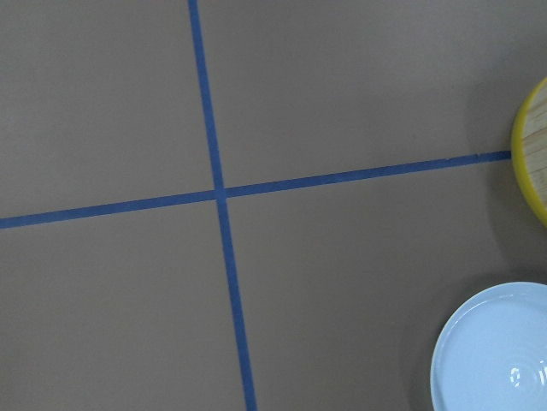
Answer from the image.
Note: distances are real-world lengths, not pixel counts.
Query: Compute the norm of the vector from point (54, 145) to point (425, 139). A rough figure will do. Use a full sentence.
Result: A straight line from point (54, 145) to point (425, 139) would be 37 cm long.
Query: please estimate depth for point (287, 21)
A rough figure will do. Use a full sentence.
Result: The distance from the camera to point (287, 21) comes out to 42 cm.
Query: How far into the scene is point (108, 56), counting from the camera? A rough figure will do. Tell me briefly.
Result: The depth of point (108, 56) is 41 cm.
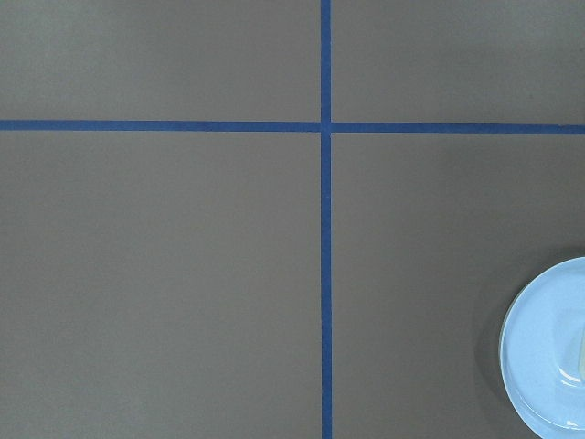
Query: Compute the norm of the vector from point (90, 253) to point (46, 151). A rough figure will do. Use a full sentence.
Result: A straight line from point (90, 253) to point (46, 151) would be 11 cm long.
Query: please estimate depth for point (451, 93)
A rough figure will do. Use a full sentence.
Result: The distance from the camera to point (451, 93) comes out to 42 cm.
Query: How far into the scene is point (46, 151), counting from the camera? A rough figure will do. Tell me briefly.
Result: The depth of point (46, 151) is 40 cm.
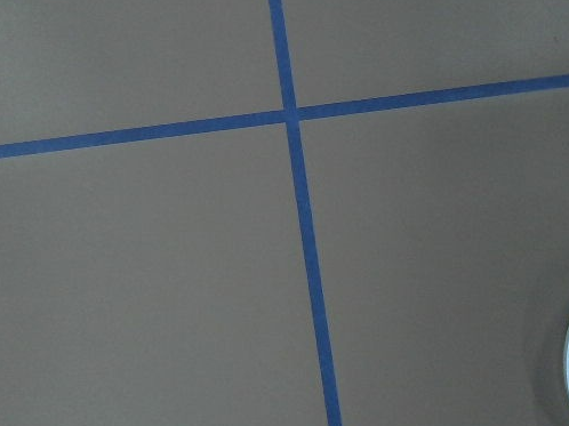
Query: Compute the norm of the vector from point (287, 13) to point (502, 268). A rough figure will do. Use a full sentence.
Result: A straight line from point (287, 13) to point (502, 268) would be 25 cm long.
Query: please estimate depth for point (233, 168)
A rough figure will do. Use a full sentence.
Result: The distance from the camera to point (233, 168) comes out to 39 cm.
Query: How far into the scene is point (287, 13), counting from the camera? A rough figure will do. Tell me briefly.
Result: The depth of point (287, 13) is 40 cm.
